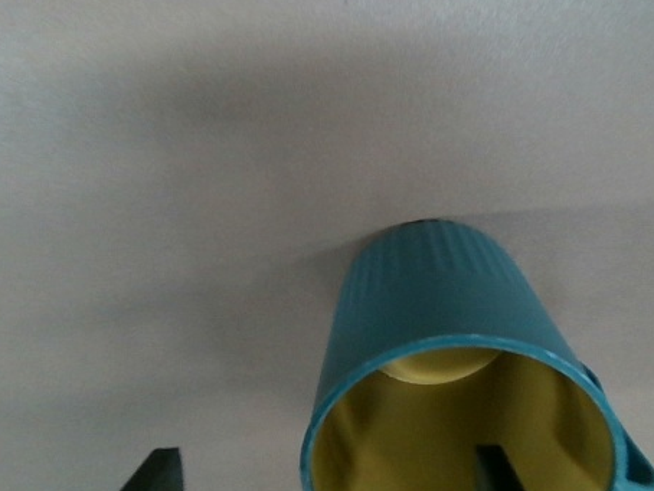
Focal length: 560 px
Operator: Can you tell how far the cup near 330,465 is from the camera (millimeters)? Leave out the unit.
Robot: 167
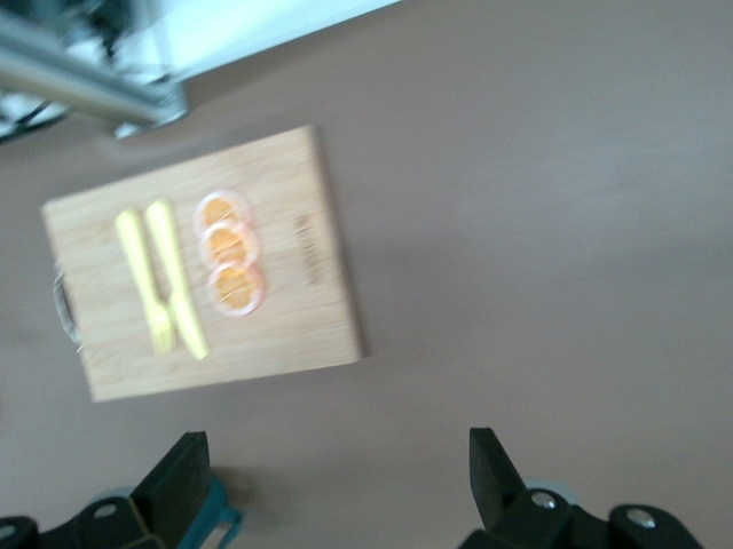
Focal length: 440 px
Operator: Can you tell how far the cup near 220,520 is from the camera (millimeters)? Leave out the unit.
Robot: 486
